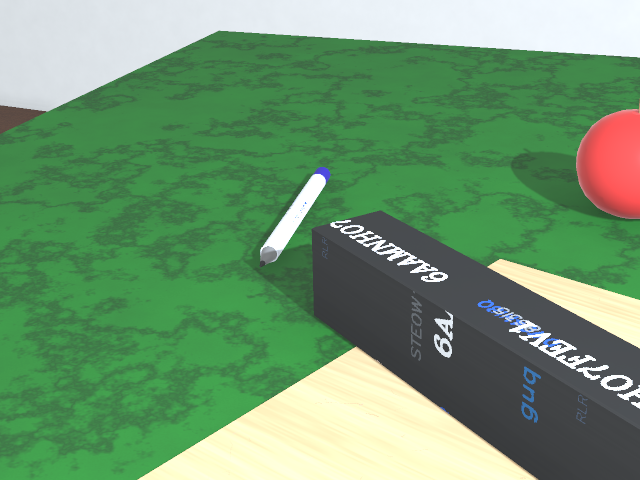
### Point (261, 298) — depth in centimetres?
53.7 cm

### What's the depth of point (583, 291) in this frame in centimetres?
53.5 cm

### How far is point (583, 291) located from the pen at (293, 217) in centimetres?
17.2 cm

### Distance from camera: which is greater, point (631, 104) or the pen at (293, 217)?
point (631, 104)

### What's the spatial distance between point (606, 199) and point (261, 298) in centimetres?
21.3 cm

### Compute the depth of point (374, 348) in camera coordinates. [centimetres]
47.2 cm

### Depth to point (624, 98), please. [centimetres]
86.0 cm

